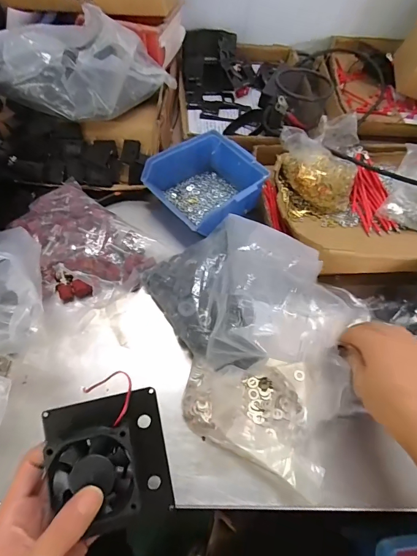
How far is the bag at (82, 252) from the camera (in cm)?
42.6
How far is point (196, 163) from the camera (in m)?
0.45
